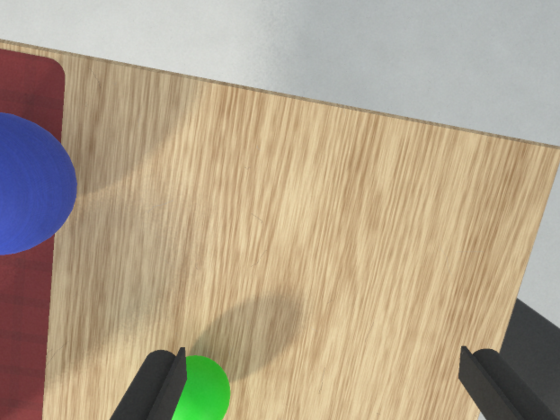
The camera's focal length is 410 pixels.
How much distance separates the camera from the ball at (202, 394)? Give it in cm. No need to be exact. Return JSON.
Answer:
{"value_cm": 22}
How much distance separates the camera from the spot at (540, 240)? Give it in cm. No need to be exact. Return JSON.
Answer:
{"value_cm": 94}
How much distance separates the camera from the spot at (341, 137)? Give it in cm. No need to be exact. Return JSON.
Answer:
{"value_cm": 23}
